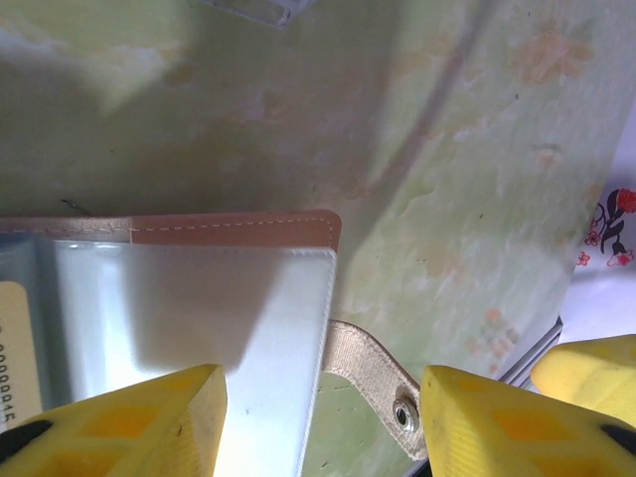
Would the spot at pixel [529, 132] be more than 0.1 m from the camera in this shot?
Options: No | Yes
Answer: Yes
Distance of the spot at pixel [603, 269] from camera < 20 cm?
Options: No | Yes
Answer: No
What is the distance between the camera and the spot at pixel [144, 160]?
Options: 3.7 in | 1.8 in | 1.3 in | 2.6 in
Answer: 3.7 in
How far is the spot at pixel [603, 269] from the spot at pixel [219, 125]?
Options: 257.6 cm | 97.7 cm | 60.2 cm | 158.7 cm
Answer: 60.2 cm
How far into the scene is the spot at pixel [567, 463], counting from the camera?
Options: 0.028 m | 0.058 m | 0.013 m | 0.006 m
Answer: 0.058 m
